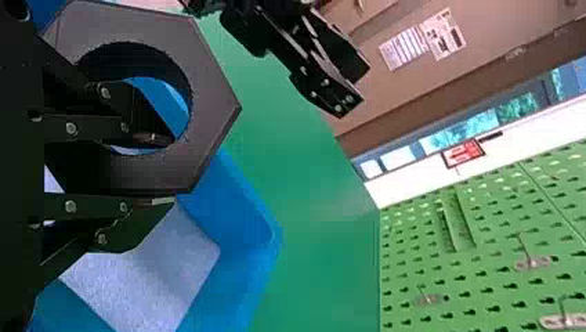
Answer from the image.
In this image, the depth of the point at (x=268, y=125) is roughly 693 millimetres.
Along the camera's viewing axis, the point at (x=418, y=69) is 2254 millimetres out.
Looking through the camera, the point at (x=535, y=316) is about 601 millimetres away.
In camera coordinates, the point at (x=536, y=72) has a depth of 2050 millimetres.
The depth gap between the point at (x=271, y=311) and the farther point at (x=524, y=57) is 1571 millimetres.
